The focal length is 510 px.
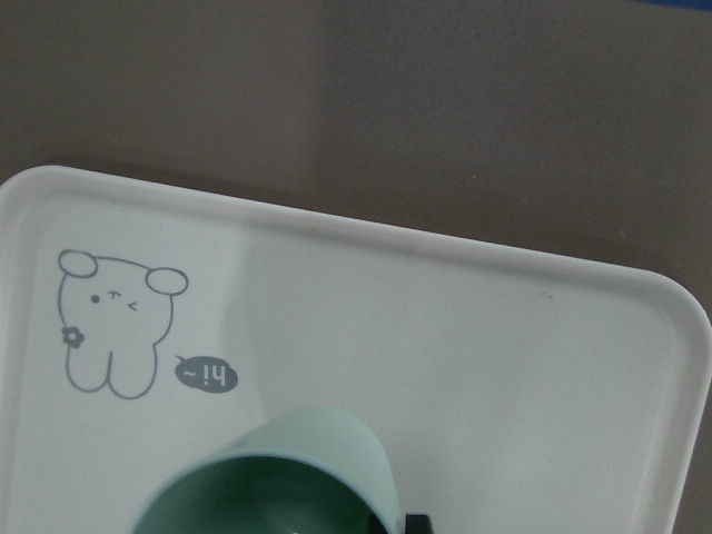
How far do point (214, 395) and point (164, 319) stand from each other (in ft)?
0.133

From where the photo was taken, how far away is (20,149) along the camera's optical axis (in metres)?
0.228

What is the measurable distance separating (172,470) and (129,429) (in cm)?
2.7

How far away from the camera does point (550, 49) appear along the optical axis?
209 millimetres

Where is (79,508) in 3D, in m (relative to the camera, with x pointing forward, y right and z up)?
(0.239, -0.129, -0.114)

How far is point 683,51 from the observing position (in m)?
0.206

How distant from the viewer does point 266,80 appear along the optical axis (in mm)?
218

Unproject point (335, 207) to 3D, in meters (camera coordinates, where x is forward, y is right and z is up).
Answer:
(0.221, -0.009, 0.025)

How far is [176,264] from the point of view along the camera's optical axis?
225 millimetres

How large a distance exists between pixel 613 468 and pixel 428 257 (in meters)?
0.121

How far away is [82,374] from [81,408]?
0.64 inches

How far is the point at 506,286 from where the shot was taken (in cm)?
21.6

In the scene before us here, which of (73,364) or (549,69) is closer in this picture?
(549,69)

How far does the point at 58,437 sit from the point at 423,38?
0.791 feet

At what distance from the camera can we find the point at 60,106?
0.739ft

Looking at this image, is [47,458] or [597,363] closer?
[597,363]

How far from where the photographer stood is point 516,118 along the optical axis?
0.698 feet

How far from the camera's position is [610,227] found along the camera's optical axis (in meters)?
0.214

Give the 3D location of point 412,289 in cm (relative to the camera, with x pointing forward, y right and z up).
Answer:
(21.9, 2.4, -1.1)

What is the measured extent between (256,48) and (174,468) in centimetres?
19.0
